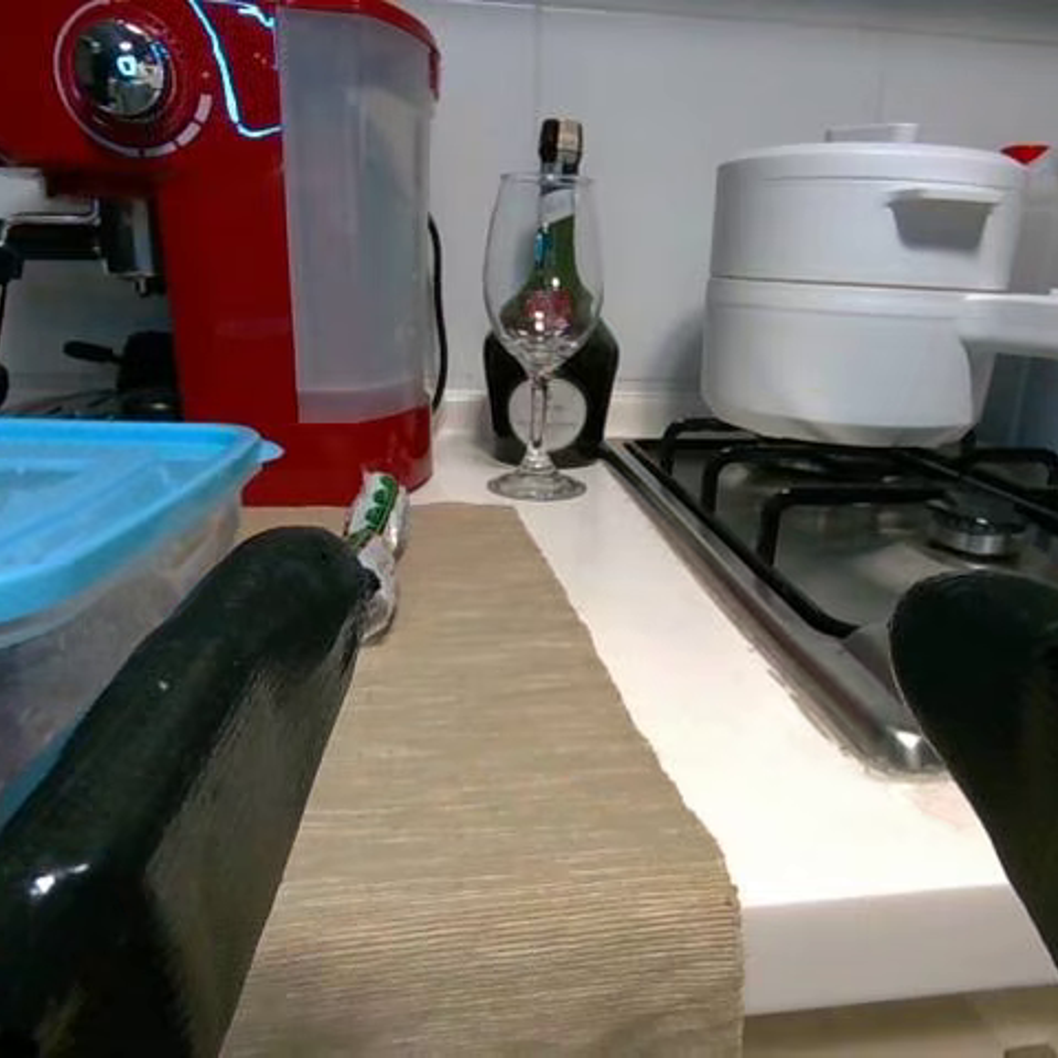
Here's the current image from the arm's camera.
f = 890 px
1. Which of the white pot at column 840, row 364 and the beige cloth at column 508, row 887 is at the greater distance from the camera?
The white pot lies farther out.
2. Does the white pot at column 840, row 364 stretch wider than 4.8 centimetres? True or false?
true
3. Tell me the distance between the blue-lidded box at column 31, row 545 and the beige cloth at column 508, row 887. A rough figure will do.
13 centimetres
